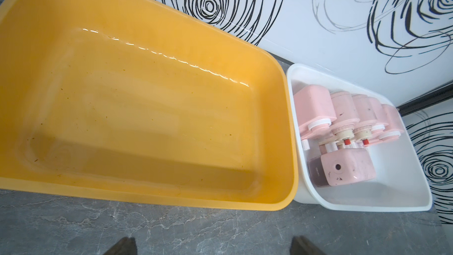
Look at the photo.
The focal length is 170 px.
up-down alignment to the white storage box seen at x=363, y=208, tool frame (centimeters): 10.6 down
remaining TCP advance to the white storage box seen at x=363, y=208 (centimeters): 12.9
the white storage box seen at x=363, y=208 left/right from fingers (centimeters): 23.4 right
